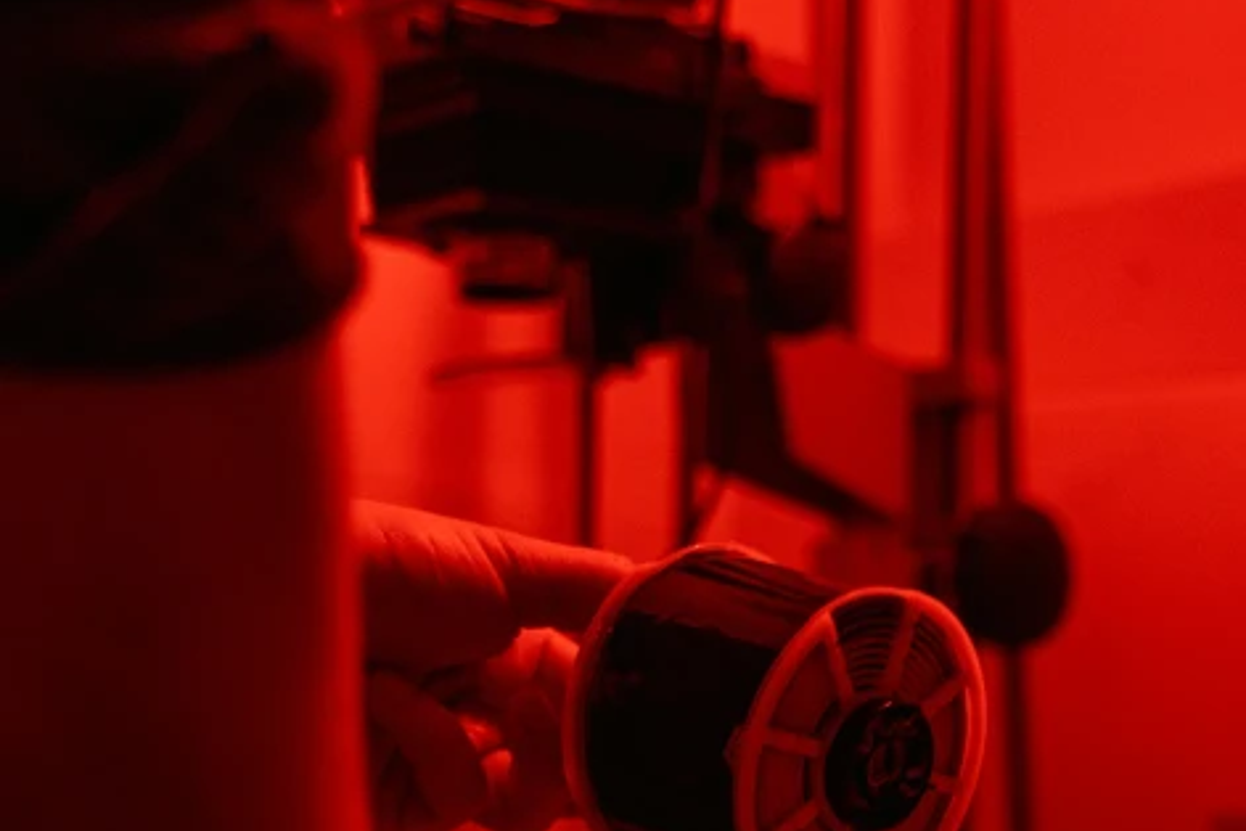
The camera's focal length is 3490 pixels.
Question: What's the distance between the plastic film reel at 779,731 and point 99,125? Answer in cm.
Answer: About 28 cm

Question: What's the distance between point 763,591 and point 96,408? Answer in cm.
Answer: About 28 cm

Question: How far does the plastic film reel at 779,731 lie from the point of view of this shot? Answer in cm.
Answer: About 88 cm

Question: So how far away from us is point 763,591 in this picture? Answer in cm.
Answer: About 90 cm

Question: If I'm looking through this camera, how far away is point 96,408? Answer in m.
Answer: About 0.66 m

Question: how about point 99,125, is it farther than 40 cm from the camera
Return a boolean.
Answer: True

